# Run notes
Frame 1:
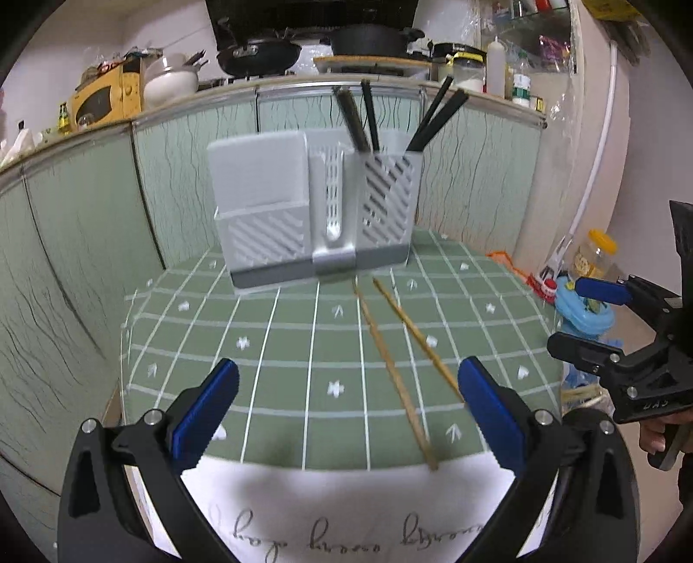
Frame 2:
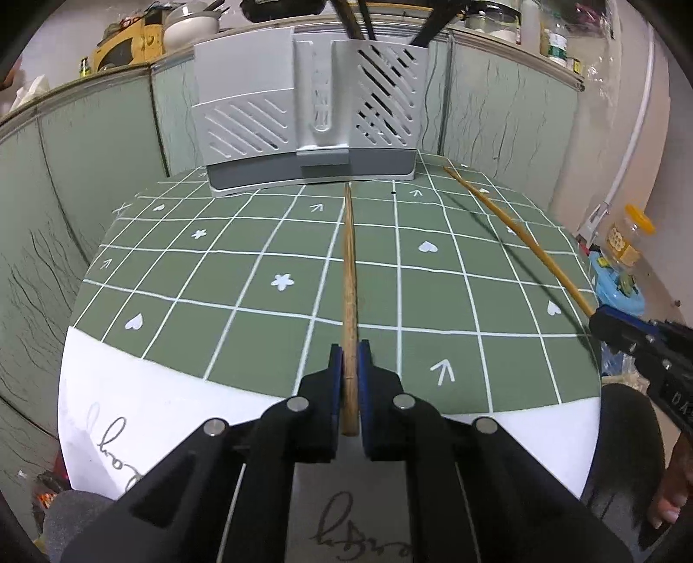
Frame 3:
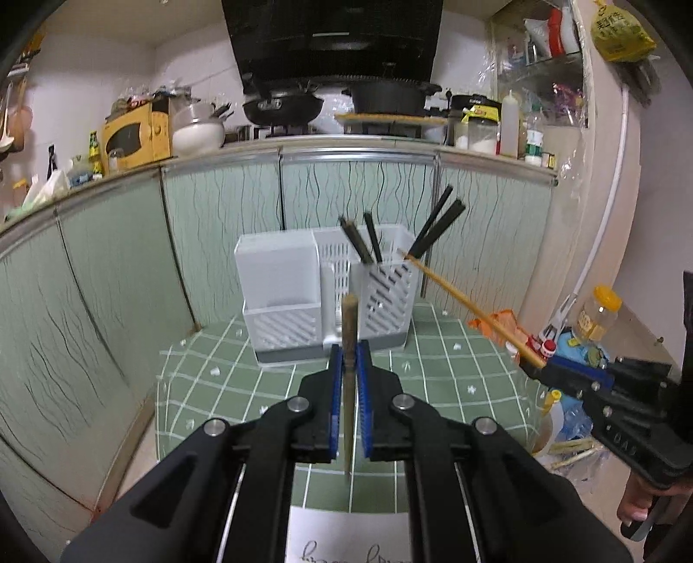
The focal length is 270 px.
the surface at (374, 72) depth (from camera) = 0.91 m
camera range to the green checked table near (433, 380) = 0.36 m
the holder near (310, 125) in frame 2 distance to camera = 0.23 m
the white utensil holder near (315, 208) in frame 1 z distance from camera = 0.28 m
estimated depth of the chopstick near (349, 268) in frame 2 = 0.17 m
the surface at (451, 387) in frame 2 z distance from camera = 0.12 m
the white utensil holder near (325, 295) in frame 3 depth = 0.34 m
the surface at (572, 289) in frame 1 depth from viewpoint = 0.65 m
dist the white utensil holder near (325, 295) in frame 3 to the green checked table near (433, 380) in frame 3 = 0.20 m
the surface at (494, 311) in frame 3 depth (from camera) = 0.89 m
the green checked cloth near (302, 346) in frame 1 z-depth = 0.26 m
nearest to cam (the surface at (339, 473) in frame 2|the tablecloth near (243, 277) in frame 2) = the surface at (339, 473) in frame 2
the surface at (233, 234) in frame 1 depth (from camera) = 0.26 m
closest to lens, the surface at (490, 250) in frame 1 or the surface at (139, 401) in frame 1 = the surface at (139, 401) in frame 1
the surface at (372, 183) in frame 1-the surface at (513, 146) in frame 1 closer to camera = the surface at (372, 183) in frame 1
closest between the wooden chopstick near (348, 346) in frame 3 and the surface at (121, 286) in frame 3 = the wooden chopstick near (348, 346) in frame 3
